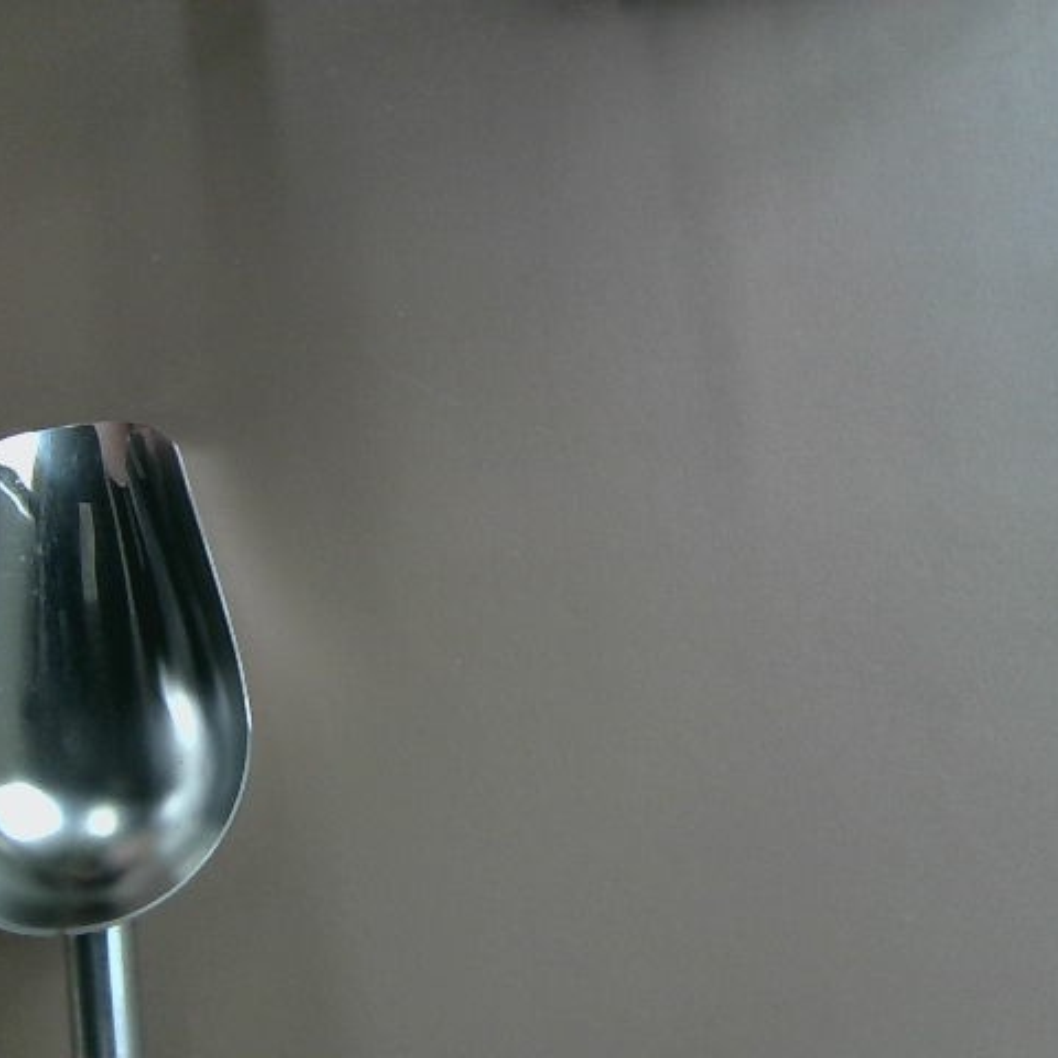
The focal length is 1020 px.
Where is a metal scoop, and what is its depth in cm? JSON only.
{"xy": [73, 739], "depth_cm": 30.1}
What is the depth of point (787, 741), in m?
0.342
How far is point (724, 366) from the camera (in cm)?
34.2
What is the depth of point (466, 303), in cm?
33.6
